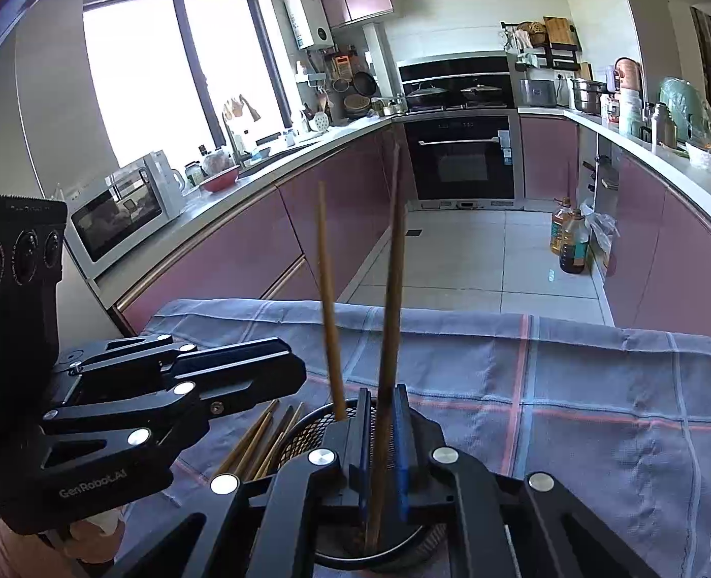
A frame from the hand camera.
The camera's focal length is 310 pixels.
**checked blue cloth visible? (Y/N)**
Y

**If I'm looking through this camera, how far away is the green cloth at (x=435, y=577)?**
not found

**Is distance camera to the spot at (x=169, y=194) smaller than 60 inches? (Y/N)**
Y

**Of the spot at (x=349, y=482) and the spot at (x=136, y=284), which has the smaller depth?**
the spot at (x=349, y=482)

